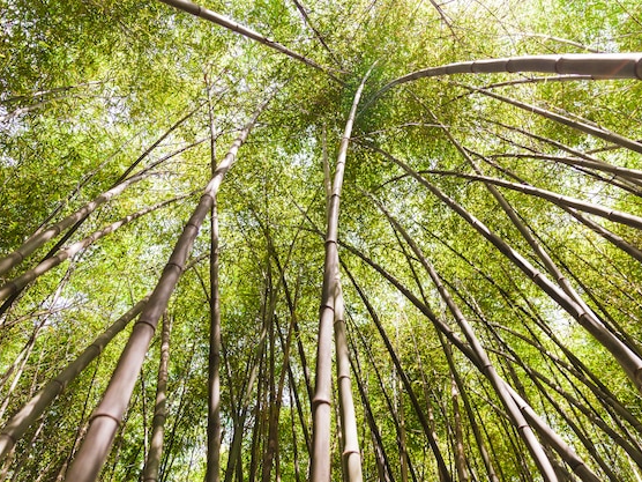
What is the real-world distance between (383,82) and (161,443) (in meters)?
3.16

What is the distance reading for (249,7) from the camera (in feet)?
13.6

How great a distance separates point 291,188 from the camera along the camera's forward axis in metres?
4.84

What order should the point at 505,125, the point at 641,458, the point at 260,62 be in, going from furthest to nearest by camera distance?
the point at 260,62, the point at 505,125, the point at 641,458

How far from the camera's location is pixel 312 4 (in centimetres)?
392

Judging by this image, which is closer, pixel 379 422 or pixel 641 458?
pixel 641 458

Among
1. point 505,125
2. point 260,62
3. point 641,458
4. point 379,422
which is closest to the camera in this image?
point 641,458

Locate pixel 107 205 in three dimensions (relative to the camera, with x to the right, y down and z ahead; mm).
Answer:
(-2190, -367, 4345)

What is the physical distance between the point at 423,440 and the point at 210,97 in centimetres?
524

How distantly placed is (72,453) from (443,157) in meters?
4.55

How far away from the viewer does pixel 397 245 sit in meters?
4.95

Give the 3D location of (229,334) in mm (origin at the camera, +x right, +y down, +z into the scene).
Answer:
(-1151, 1172, 5344)

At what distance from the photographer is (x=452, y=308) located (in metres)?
2.29

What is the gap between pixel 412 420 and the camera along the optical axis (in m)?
6.12

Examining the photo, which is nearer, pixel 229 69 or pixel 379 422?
pixel 229 69

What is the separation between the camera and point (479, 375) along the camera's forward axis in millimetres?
5079

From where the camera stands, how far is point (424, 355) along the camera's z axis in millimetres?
5160

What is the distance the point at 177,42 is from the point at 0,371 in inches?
215

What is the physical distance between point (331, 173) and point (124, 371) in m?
3.47

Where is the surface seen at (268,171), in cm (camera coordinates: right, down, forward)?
(-55, -72, 447)

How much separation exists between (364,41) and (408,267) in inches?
101

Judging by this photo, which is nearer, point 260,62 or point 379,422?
point 260,62

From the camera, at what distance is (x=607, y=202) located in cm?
501
